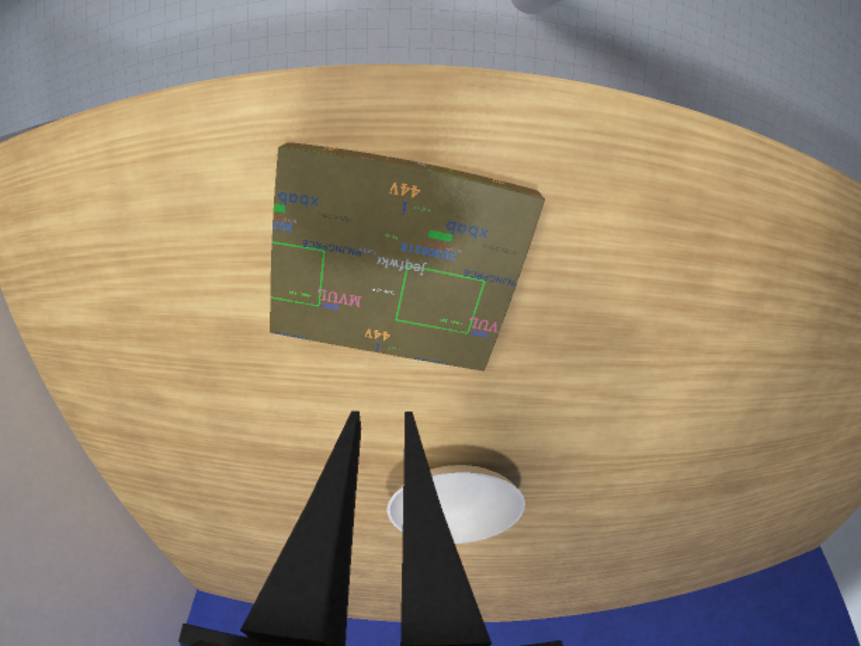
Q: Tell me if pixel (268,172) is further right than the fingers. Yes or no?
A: no
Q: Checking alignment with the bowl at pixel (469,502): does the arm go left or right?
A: right
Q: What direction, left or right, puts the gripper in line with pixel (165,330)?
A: left
